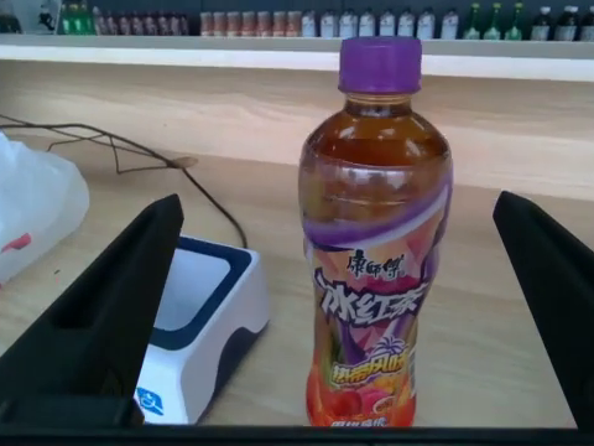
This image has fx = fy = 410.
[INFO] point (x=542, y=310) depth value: 9.5 centimeters.
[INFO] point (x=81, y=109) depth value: 70.6 centimeters.
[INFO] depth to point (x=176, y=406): 22.8 centimeters.
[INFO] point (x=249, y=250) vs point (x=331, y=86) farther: Point (x=331, y=86).
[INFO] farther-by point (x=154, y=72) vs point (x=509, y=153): 15.1 centimeters.
